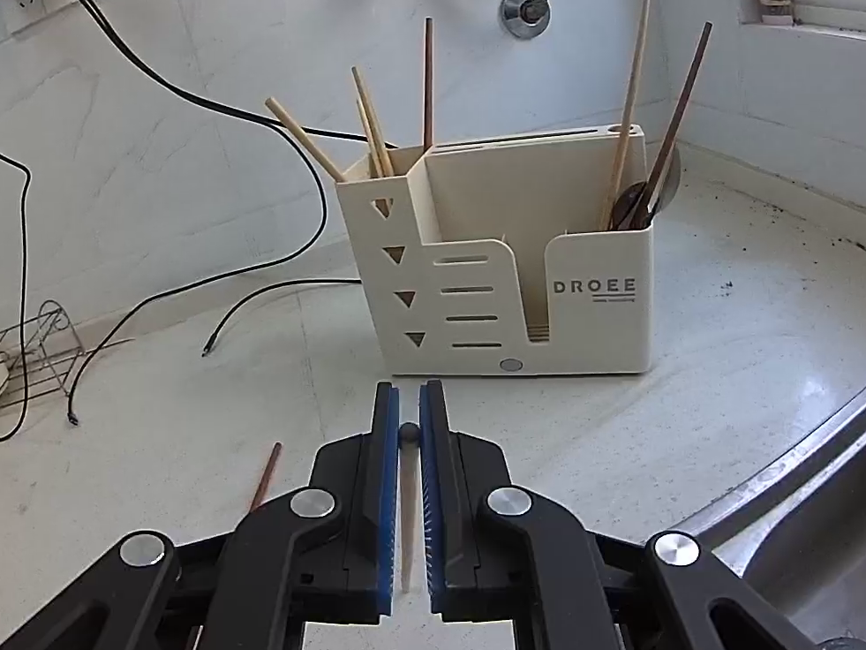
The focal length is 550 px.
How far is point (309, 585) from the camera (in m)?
0.067
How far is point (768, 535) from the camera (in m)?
0.229
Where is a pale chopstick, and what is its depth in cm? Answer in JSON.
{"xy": [276, 109], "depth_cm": 32.9}
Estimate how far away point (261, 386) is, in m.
0.472
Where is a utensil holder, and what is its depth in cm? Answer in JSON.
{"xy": [487, 268], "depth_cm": 36.3}
